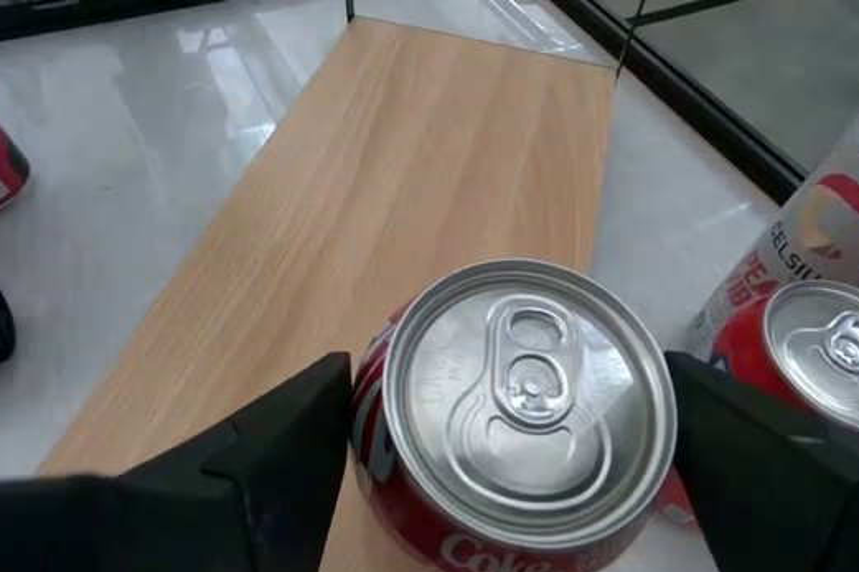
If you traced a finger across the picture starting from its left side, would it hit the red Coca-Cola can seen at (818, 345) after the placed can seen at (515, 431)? yes
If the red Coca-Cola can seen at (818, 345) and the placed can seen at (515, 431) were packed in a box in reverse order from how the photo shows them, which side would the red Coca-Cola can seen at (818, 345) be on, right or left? left
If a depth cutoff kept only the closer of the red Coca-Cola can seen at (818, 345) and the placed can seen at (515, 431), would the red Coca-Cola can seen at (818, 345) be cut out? yes
